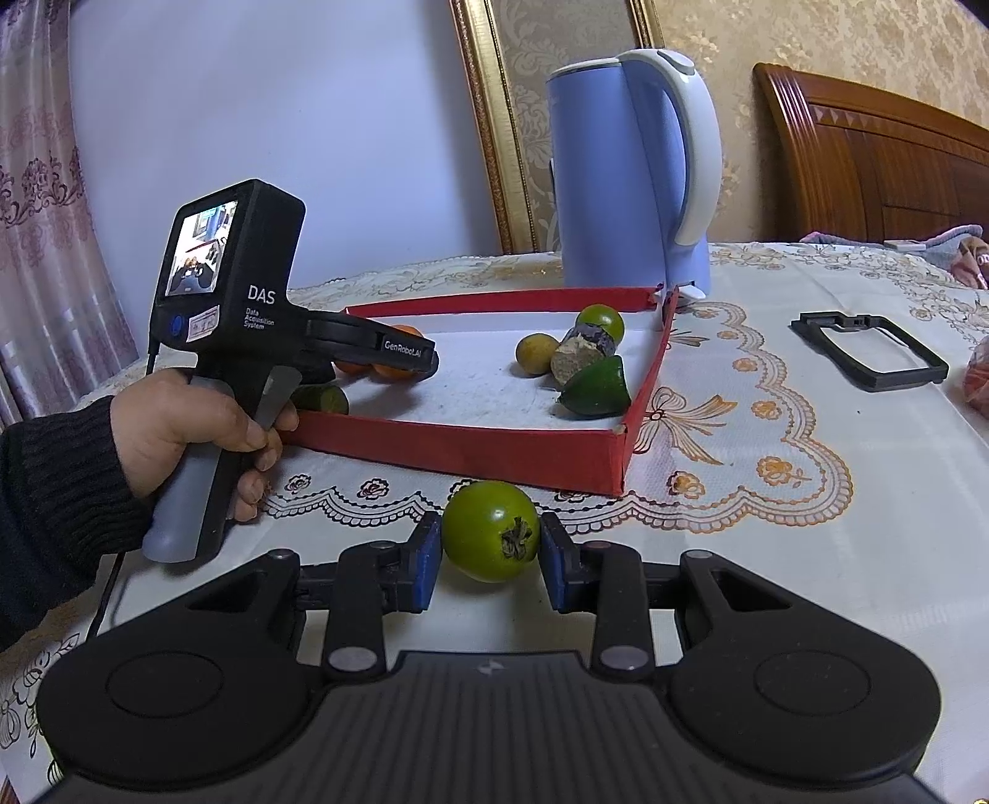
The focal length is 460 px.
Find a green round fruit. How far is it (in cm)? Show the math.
Location: (489, 531)
Endpoints: (490, 480), (490, 582)
Apparent span = 582 - 480 = 102 px
Actual span ~ 3.0 cm
Distance from the camera = focal length * actual span / apparent span = 460 * 3.0 / 102 = 13.5 cm
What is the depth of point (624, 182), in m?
0.34
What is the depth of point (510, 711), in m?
0.05
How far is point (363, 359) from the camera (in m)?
0.23
